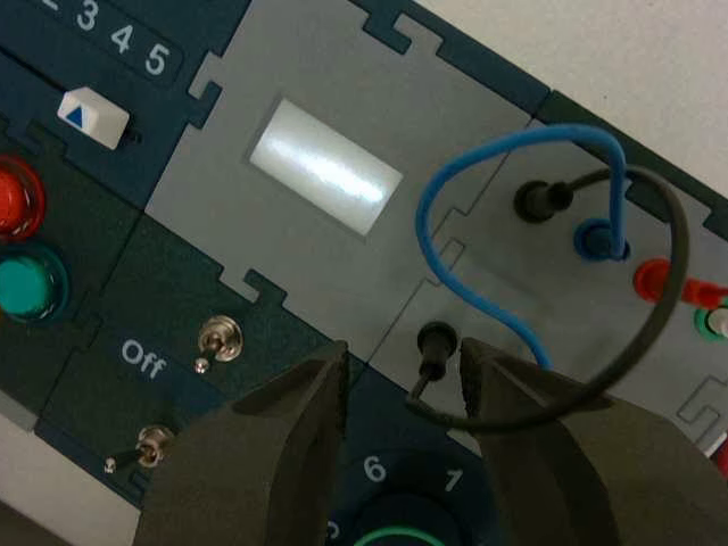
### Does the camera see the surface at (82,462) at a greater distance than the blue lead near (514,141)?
Yes.

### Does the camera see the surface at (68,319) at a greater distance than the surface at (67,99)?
Yes.

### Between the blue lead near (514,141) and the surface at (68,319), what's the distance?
17.8 cm.

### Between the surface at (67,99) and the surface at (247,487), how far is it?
15.1 cm.

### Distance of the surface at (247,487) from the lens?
7.0 cm.

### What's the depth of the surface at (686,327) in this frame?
15.1 cm.

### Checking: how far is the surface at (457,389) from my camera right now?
16.8 cm.

